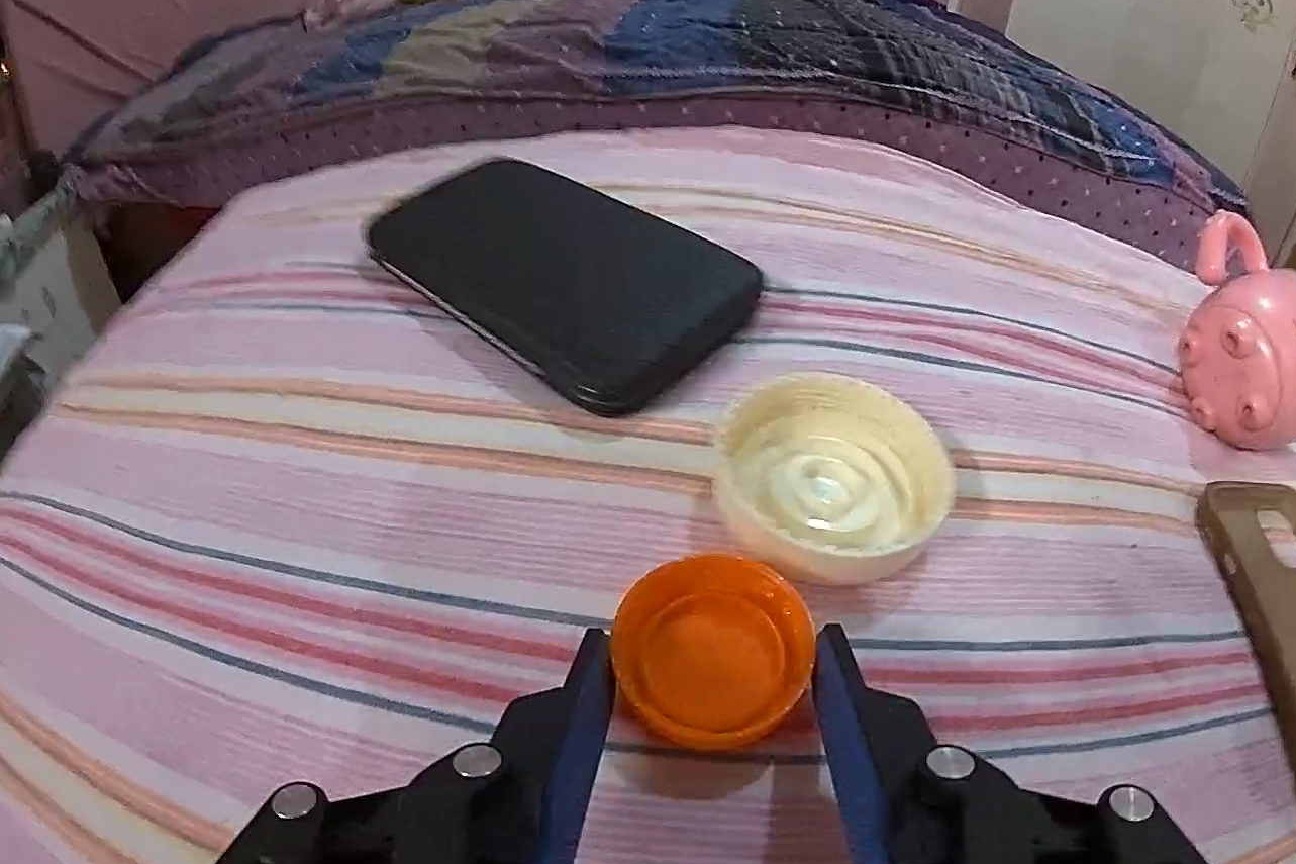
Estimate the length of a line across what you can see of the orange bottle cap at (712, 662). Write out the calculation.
Real size ≈ 4.0 cm
Edges: (712, 553), (712, 752)
Size in the image = 752 - 553 = 199 px
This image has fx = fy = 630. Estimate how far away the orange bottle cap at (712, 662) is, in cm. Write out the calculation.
Depth = focal length × real size / size in the image = 630 × 4.0 / 199 = 12.7 cm
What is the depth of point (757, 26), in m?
0.651
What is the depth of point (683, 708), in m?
0.116
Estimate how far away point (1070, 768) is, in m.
0.116
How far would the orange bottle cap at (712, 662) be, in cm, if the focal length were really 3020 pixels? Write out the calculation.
Depth = focal length × real size / size in the image = 3020 × 4.0 / 199 = 60.7 cm
